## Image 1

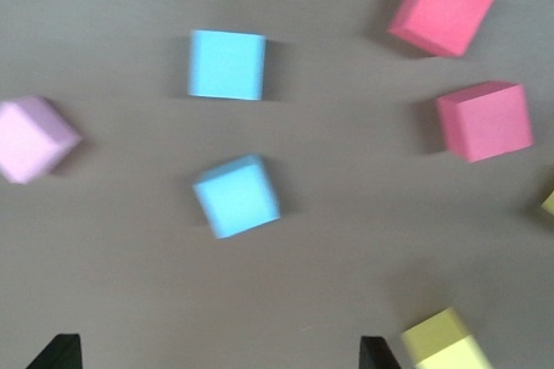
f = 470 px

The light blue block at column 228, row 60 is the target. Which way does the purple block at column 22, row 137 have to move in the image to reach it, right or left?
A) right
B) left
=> A
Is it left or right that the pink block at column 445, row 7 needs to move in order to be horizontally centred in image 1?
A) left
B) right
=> A
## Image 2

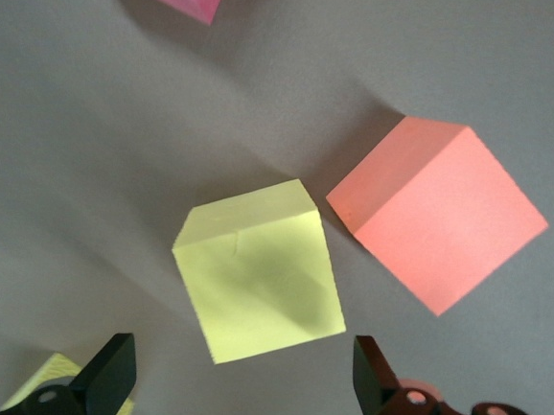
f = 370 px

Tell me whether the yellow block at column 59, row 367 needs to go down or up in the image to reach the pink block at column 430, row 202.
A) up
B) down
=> A
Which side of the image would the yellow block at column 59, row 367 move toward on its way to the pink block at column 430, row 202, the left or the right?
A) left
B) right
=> B
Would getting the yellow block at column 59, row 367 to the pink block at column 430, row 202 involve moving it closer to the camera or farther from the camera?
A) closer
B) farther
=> A
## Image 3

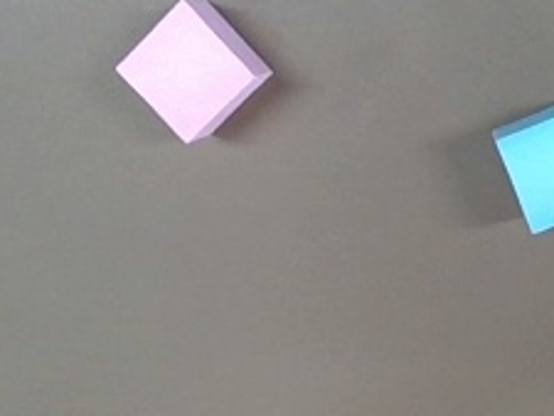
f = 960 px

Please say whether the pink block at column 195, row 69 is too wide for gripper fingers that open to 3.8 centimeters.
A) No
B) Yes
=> B
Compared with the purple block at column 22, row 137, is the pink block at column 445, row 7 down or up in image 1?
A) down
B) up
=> B
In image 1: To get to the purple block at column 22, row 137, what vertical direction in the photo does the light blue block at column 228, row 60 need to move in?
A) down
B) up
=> A
